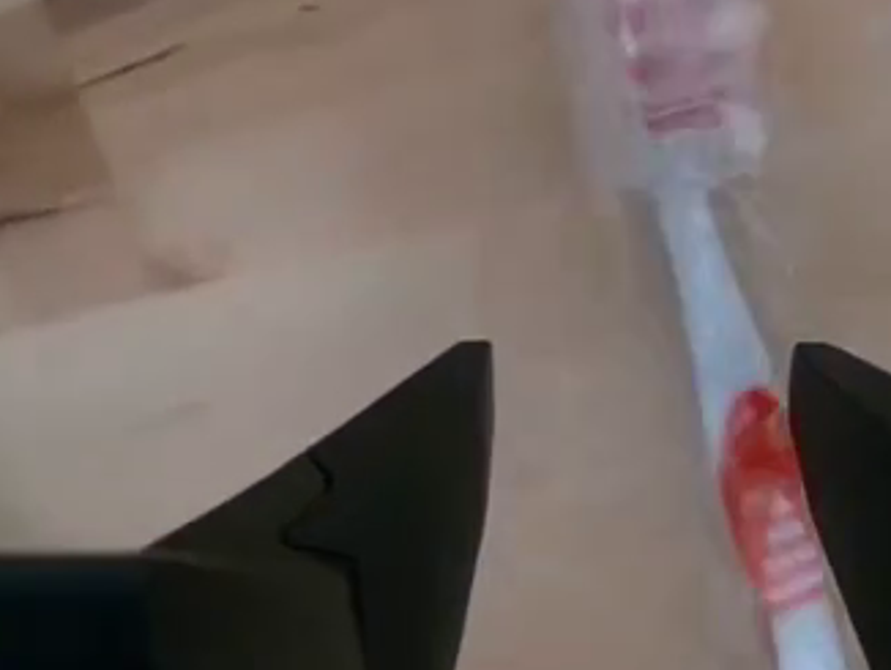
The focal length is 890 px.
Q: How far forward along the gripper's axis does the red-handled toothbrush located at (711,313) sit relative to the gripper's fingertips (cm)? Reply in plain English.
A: 1.8 cm more.
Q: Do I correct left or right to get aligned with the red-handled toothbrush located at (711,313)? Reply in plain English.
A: Confirmed: right.
